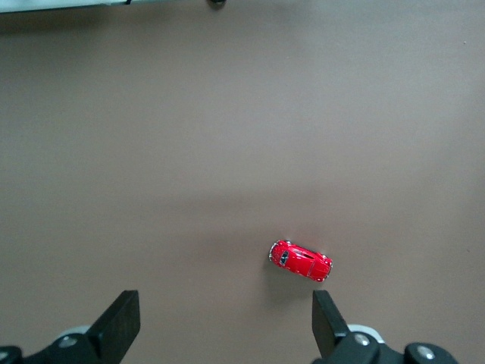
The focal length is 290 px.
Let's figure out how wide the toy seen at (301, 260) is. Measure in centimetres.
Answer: 4.6 centimetres
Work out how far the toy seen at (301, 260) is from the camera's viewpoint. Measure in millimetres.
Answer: 500 millimetres
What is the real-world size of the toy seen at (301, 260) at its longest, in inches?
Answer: 4.3 inches
